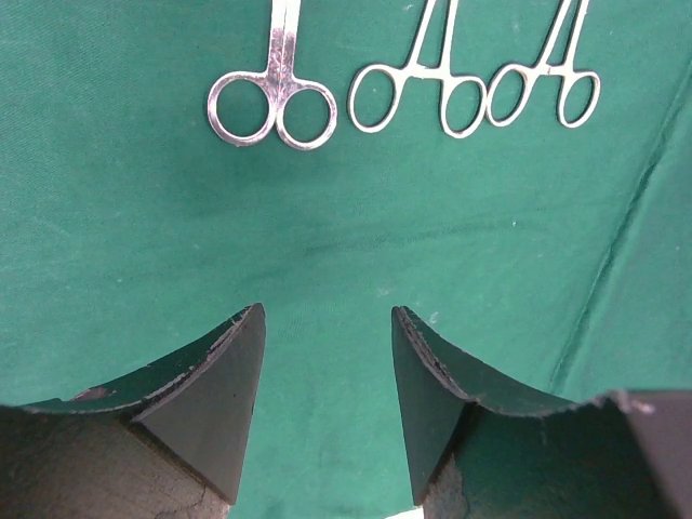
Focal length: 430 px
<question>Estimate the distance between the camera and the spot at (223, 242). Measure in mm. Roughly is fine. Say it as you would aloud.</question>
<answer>One hundred ninety-five millimetres.</answer>
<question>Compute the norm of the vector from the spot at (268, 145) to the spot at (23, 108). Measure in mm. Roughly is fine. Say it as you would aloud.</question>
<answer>Eighty-six millimetres.</answer>
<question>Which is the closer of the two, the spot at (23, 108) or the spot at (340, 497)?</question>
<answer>The spot at (23, 108).</answer>
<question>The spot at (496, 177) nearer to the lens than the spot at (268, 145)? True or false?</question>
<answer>False.</answer>
